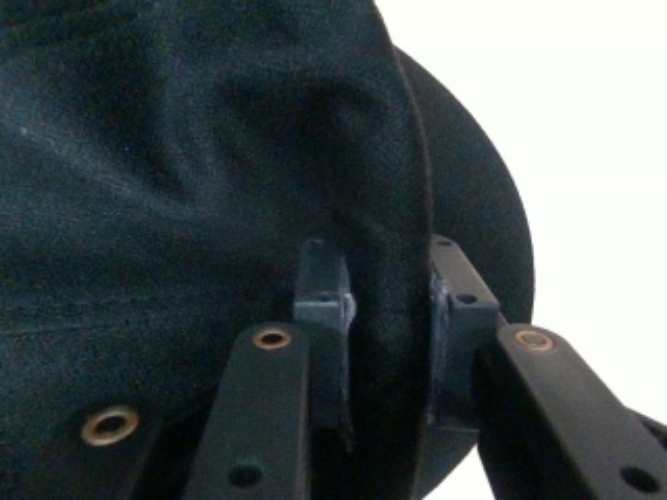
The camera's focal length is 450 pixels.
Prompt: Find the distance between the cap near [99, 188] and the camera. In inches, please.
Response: The depth of the cap near [99, 188] is 4.4 in.

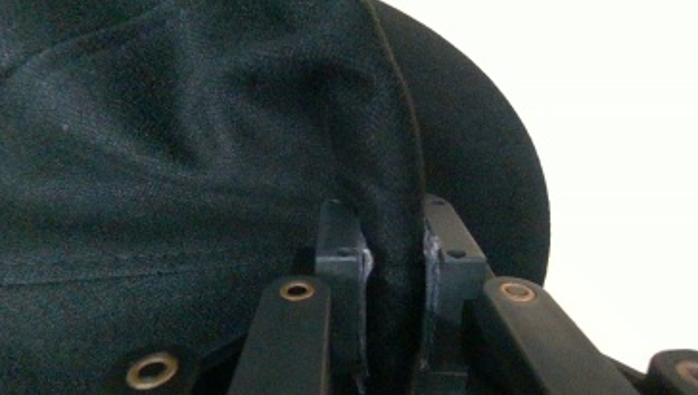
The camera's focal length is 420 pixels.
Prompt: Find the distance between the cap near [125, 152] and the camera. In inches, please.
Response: The depth of the cap near [125, 152] is 5.2 in.

